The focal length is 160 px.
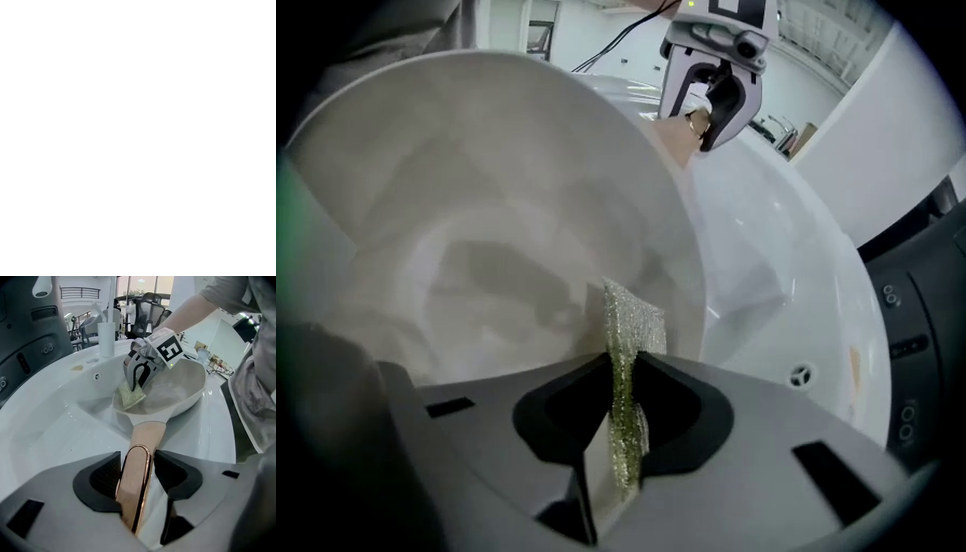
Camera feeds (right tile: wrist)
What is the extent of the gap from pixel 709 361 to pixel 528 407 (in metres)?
0.17

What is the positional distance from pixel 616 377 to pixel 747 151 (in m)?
0.35

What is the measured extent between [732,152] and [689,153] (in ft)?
0.49

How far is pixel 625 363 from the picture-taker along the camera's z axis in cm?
9.5

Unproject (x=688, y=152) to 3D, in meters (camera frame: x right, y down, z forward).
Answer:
(0.065, -0.123, 0.138)

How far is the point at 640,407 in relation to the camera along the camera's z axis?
0.09 meters

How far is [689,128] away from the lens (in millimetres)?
127

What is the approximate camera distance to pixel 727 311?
184 mm

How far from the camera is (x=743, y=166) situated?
202 millimetres

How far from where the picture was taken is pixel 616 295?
0.11 meters

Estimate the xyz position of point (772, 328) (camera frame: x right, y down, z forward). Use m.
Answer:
(0.156, 0.058, 0.132)

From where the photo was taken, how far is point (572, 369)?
3.00 inches

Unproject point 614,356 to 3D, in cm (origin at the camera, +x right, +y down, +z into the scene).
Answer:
(-0.6, 5.3, 9.7)

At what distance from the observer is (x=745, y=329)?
0.514ft

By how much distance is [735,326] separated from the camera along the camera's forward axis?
0.17 meters
